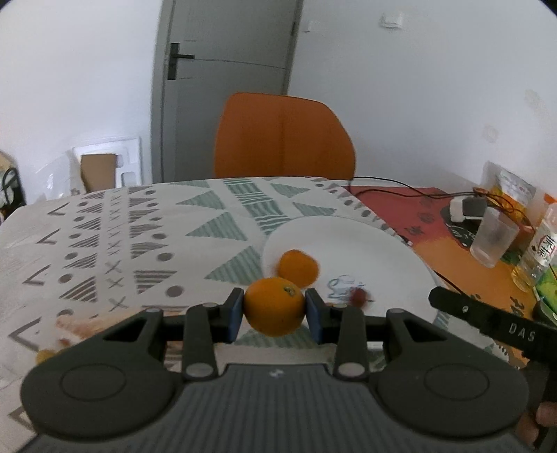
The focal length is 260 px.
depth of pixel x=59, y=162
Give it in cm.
104.3

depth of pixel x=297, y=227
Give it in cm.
32.1

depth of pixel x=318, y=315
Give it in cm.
10.7

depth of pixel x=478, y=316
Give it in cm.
13.0

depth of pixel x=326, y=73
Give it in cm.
121.1

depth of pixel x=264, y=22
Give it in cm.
123.8

